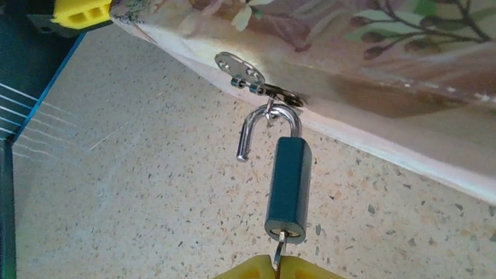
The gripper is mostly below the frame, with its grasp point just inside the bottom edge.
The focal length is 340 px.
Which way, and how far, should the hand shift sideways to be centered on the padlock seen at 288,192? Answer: Roughly 0.1 in to the right.
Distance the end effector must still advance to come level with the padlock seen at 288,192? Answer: 0.3 in from the fingertips.
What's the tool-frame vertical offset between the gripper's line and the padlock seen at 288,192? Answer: 0.9 in up relative to the gripper axis.
